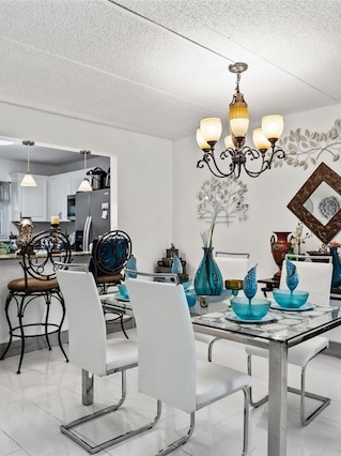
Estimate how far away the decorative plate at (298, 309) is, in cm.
231.2
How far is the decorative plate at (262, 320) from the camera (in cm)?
203.4
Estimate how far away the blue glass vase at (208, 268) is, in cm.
249.0
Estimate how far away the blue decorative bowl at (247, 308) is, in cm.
200.6
